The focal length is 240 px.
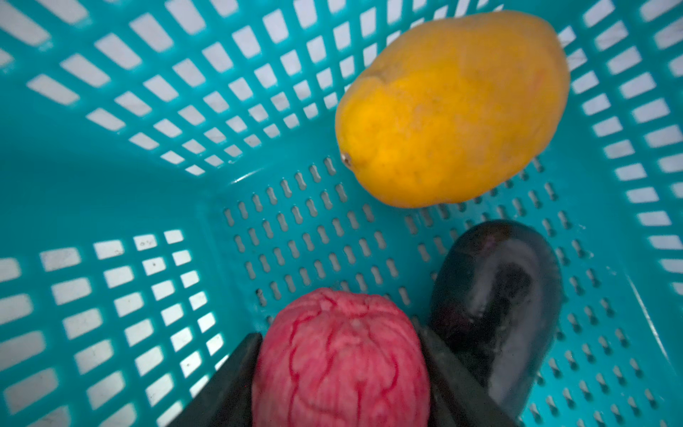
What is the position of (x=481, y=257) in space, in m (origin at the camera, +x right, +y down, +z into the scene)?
(0.056, 0.019, 0.094)

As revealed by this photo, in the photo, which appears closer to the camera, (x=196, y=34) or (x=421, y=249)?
(x=196, y=34)

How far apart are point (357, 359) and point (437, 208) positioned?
0.276ft

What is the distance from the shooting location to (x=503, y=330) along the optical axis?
3.38 inches

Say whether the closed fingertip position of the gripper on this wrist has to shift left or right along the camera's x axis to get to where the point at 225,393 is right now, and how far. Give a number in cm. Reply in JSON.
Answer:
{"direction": "left", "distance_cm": 2.9}

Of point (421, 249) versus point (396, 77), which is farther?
point (421, 249)

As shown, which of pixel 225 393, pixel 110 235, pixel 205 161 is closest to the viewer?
pixel 225 393

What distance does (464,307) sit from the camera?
0.304 ft

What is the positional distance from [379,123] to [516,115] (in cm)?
4.1

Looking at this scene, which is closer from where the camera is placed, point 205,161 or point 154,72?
point 154,72

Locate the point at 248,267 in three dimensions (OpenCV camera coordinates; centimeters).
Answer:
(-5.0, 3.2, 13.5)

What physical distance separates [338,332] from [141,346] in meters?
0.073

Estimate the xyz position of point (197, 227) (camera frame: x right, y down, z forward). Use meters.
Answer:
(-0.075, 0.010, 0.128)

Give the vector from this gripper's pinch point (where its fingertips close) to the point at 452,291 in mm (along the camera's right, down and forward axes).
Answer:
(48, -18, 3)

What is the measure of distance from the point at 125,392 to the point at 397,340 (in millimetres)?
92

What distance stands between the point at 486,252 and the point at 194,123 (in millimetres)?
123

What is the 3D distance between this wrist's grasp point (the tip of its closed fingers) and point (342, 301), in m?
0.015

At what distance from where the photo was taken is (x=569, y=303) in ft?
0.402

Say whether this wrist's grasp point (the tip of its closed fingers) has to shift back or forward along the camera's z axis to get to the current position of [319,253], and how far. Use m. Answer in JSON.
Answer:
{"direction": "forward", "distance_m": 0.037}

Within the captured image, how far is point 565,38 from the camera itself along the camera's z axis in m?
0.109

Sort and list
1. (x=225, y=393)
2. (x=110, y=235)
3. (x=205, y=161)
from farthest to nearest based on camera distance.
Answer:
(x=205, y=161) > (x=110, y=235) > (x=225, y=393)

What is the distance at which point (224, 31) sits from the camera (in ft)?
0.236

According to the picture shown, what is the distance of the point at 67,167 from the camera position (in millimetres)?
82

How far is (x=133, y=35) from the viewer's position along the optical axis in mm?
63

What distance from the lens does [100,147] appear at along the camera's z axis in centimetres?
8.5

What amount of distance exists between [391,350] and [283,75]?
10.0cm

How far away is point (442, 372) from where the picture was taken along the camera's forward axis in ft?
0.236
